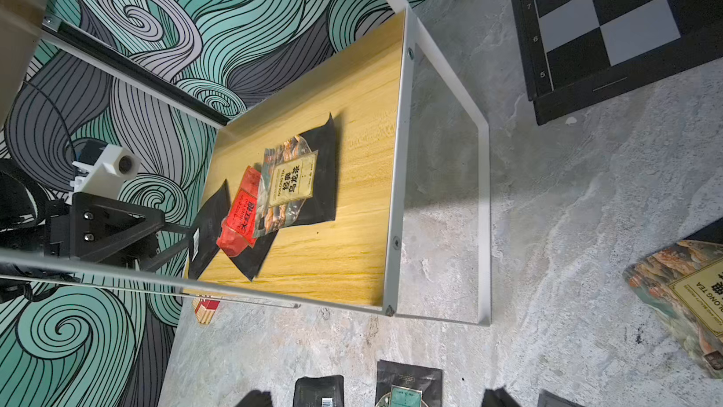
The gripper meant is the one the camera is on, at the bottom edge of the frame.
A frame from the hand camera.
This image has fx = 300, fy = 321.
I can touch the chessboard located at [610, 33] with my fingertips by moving 19 cm right, 12 cm up and 22 cm forward.
